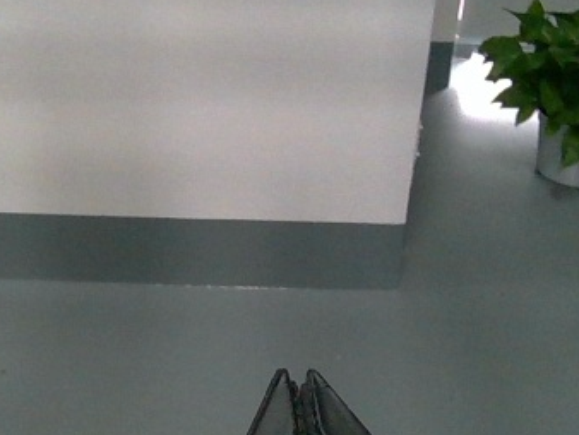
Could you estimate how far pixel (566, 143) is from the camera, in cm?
Roughly 117.6 cm
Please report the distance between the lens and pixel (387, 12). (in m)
Roughly 0.798 m
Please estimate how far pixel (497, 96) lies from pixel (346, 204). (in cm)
Roughly 49.5 cm
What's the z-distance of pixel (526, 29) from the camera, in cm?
Roughly 127.8 cm
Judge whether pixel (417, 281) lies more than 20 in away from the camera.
Yep
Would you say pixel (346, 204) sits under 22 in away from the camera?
Nope
